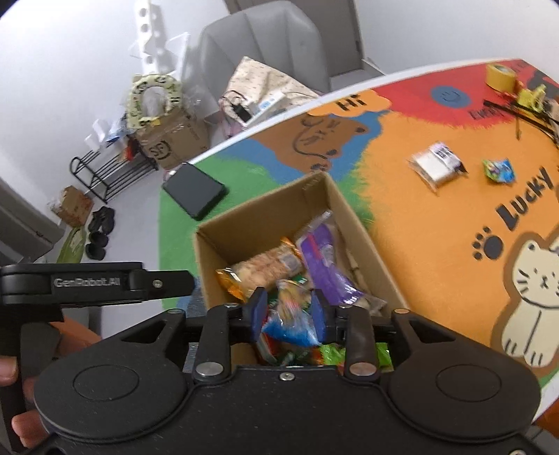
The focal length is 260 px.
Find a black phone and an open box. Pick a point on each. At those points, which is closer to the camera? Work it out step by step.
Black phone: pixel (196, 191), depth: about 43.2 cm
Open box: pixel (266, 210), depth: about 27.5 cm
Compare the depths: 27.5 < 43.2
Answer: open box
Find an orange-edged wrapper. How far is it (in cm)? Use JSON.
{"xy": [229, 280], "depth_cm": 25.5}
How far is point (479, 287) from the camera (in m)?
0.240
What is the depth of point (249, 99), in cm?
80.9
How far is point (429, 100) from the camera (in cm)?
41.1
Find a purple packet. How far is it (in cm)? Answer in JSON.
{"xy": [325, 266], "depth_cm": 25.7}
